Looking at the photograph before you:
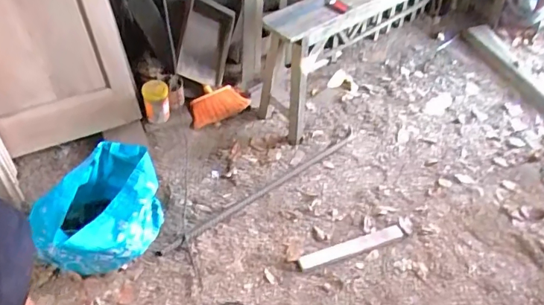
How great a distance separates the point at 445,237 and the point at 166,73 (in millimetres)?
1246

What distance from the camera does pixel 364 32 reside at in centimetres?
272.2

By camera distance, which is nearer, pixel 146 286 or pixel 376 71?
pixel 146 286

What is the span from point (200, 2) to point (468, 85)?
58.47 inches

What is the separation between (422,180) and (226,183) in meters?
0.796

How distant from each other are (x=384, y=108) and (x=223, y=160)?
891 mm

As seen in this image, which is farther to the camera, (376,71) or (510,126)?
(376,71)

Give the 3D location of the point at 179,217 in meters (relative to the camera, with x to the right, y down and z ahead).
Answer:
(-0.334, 0.235, 1.657)

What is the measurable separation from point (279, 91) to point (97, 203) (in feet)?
3.706

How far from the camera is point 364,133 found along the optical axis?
2.088 metres

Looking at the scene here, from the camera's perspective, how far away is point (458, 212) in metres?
1.753

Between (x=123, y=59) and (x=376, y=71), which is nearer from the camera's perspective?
(x=123, y=59)

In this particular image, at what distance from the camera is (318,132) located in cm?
201.2

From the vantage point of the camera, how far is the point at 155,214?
59.44 inches

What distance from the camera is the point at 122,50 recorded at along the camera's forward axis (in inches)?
64.84

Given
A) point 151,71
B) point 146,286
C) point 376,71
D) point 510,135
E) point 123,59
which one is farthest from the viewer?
point 376,71

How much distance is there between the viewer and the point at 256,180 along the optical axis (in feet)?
5.922

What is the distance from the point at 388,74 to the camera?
262.4 centimetres

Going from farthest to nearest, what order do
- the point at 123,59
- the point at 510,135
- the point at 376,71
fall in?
the point at 376,71 → the point at 510,135 → the point at 123,59

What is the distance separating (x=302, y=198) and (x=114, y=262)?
0.702m

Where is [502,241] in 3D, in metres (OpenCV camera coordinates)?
(0.827, 0.319, 1.652)

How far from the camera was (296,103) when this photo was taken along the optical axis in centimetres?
196.1

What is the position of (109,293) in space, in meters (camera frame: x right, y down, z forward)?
(-0.505, 0.440, 1.435)
